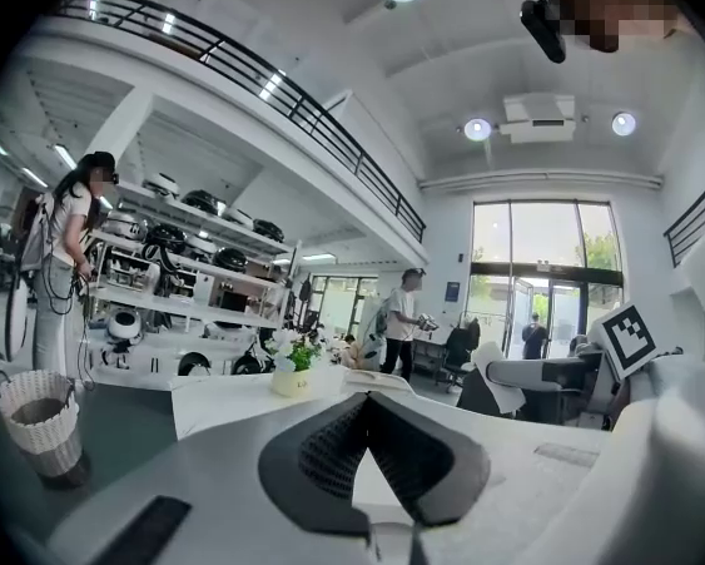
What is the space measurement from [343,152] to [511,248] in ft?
13.143

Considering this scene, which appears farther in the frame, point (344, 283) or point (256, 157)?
point (344, 283)

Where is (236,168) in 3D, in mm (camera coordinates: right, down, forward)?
(-1673, -1636, 2307)

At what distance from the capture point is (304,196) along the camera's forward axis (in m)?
2.792

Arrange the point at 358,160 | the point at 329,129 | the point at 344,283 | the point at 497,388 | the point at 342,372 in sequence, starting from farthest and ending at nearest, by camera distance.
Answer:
the point at 344,283 > the point at 358,160 > the point at 329,129 > the point at 342,372 > the point at 497,388

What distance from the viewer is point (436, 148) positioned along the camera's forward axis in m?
4.271

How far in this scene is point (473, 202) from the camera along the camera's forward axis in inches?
165.25

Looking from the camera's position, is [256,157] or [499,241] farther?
[499,241]

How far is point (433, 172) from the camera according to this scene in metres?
4.751

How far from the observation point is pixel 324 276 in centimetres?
690.5

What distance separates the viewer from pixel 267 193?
109.38 inches

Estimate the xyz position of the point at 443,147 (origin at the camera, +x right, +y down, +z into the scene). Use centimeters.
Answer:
(233.8, -365.8, 414.1)

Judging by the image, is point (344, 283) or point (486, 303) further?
point (344, 283)

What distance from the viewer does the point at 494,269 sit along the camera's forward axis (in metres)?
3.607

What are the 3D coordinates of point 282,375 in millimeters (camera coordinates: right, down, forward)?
(-204, 261, 491)

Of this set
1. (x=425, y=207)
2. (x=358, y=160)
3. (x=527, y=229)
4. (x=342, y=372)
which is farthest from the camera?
(x=425, y=207)

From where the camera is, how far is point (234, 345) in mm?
2069

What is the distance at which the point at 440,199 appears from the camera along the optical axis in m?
4.669

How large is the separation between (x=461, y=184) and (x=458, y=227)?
1.109 meters

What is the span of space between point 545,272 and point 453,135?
12.782 ft

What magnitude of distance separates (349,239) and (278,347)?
3327mm

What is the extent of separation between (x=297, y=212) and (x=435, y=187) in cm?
360.0

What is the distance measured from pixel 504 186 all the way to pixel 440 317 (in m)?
3.666
